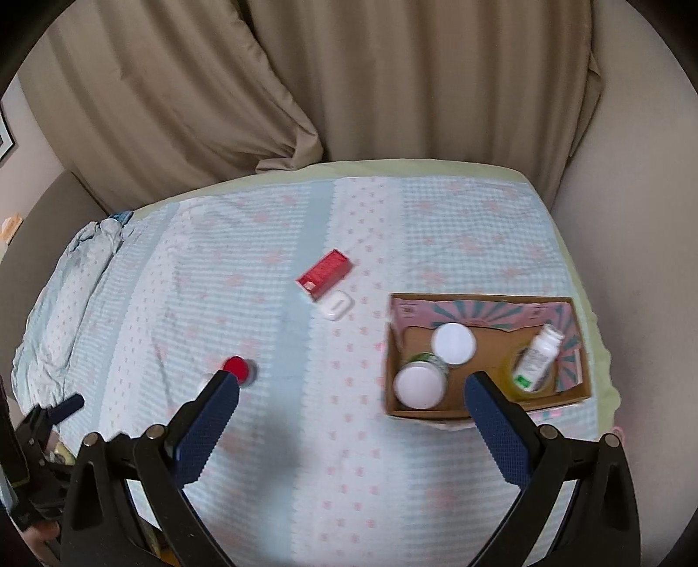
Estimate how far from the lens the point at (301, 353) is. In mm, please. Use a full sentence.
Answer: The photo places the point at (301, 353) at a depth of 460 mm.
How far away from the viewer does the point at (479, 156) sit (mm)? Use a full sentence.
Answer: From where the picture was taken, the point at (479, 156) is about 743 mm away.
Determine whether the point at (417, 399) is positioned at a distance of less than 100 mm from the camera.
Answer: no
